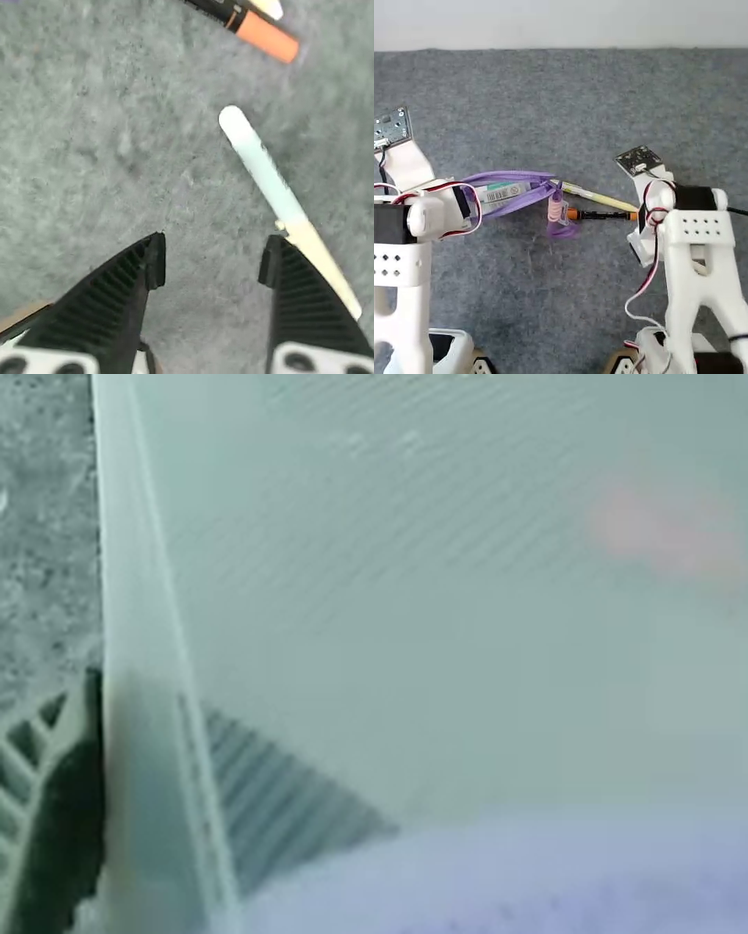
1. Depth reading at the spot at pixel [93, 439], in centimeters? Just the number.
22.0
2. depth from camera for the spot at pixel [23, 489]
[centimeters] Just the number.
21.9
3. How far back from the lens is the spot at pixel [95, 410], in centimeters? Just the number.
21.3
4. what's the real distance the spot at pixel [95, 410] to the spot at pixel [18, 425]
[centimeters] Just the number.
1.5
5. how far away is the spot at pixel [18, 425] from the camera in this shot
[centimeters] Just the number.
21.6
6. Say the depth of the spot at pixel [289, 480]. [centimeters] Just the number.
19.3
